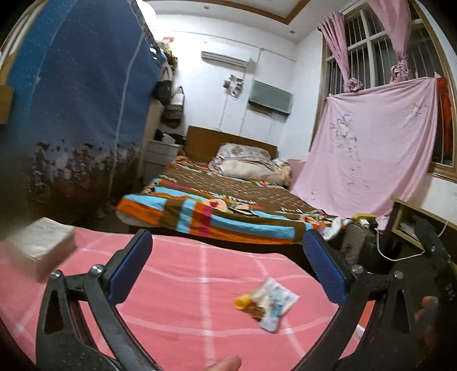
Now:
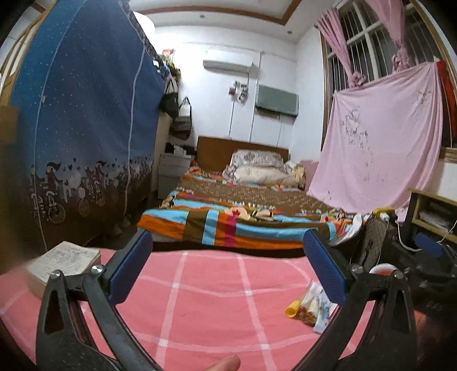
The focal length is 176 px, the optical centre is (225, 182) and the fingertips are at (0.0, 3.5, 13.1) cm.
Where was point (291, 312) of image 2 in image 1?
[240, 304]
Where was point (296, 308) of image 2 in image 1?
[245, 301]
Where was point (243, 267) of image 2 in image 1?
[204, 255]
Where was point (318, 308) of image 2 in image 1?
[270, 305]
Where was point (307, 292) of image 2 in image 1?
[261, 288]
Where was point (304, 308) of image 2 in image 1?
[255, 302]
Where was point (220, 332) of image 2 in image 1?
[168, 313]
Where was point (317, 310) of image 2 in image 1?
[268, 306]
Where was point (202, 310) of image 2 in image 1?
[155, 290]
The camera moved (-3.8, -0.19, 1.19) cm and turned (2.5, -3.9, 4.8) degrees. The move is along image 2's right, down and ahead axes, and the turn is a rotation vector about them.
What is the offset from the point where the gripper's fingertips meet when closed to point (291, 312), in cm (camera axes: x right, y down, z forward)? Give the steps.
Match in image 1: (240, 304)
Lens distortion: too large to triangulate
Depth by eye ≈ 16.2 cm
Right of the camera ≈ 8.2 cm
Down from the camera ≈ 16.2 cm
Offset = (right, down, depth) - fingertips = (8.2, 16.2, 16.2) - (0.0, 3.5, 13.1) = (8.2, 12.7, 3.1) cm
Would the fingertips close on that exact spot? no
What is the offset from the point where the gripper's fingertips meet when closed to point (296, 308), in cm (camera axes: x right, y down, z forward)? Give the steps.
Match in image 1: (245, 301)
Lens distortion: too large to triangulate
Depth by eye ≈ 16.3 cm
Right of the camera ≈ 8.8 cm
Down from the camera ≈ 15.8 cm
Offset = (right, down, depth) - fingertips = (8.8, 15.8, 16.3) - (0.0, 3.5, 13.1) = (8.8, 12.3, 3.2) cm
Would the fingertips close on that exact spot? no
